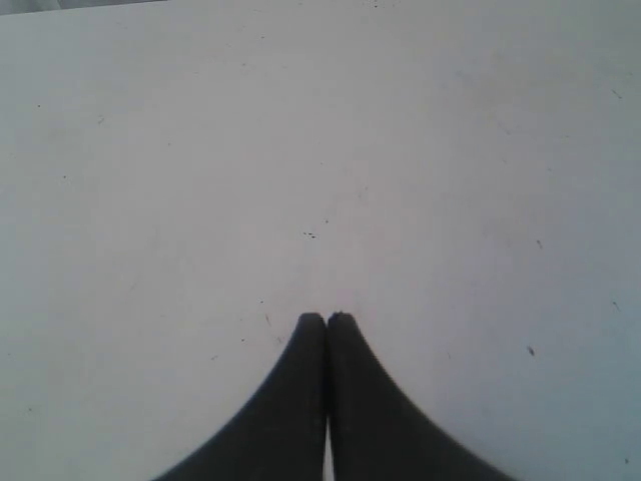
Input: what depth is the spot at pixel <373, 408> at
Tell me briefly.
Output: The distance from the camera to the spot at pixel <373, 408> is 77 mm.
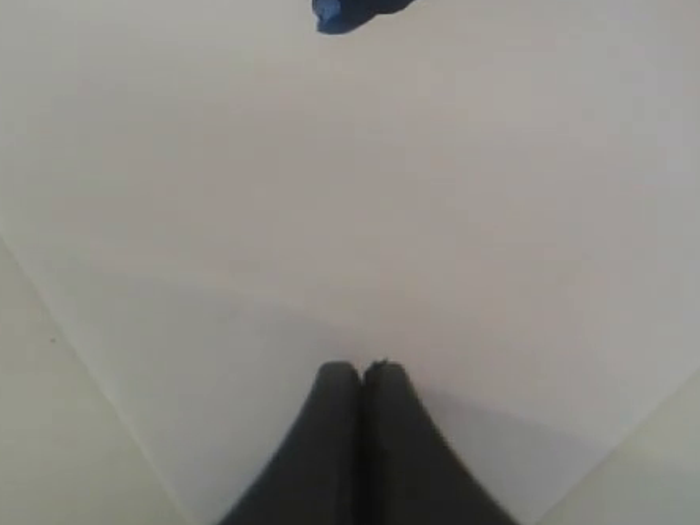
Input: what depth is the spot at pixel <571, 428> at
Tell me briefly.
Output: The distance from the camera to the spot at pixel <571, 428> is 152 mm.
